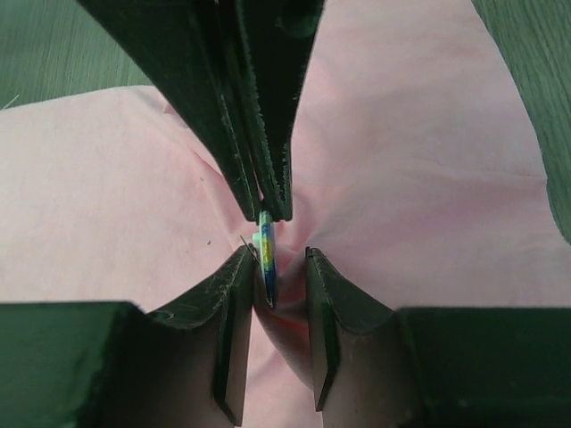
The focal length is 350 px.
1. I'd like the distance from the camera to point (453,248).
Its depth is about 0.178 meters.
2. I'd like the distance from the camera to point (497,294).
Its depth is about 0.167 meters.
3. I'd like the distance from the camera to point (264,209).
Its depth is about 0.126 meters.
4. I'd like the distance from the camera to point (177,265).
Its depth is about 0.224 meters.
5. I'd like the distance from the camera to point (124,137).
Its depth is about 0.266 meters.
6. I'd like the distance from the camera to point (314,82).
Its depth is about 0.232 meters.
